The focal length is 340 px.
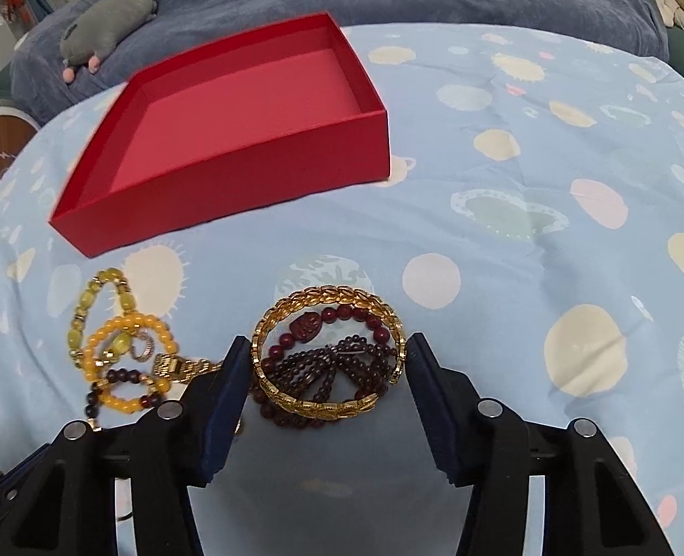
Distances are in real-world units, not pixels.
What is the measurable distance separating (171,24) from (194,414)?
45.10 inches

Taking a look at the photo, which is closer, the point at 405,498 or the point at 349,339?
the point at 405,498

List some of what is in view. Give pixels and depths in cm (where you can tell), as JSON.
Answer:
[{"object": "grey plush toy", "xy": [109, 28], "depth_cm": 69.4}, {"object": "gold link bracelet", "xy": [328, 355]}]

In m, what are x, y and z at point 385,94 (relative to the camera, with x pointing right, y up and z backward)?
(0.039, 0.158, -0.262)

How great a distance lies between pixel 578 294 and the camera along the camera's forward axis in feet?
0.478

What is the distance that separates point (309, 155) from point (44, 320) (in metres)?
0.241

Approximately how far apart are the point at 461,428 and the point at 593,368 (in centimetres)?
10.4

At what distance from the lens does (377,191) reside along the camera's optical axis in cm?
20.3

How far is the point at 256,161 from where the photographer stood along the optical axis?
17.7 centimetres

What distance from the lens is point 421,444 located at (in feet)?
0.425

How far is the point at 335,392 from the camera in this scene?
0.482 feet

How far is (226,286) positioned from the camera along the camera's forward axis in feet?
0.604

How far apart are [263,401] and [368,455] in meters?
0.054

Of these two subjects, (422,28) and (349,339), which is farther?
(422,28)

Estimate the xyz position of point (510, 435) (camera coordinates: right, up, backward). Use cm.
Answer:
(3.8, -3.6, -6.4)

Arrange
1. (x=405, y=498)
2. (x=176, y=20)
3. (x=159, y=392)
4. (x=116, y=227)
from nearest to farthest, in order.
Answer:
(x=405, y=498)
(x=159, y=392)
(x=116, y=227)
(x=176, y=20)

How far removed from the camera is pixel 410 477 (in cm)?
12.3

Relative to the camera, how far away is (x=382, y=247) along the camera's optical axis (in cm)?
18.2
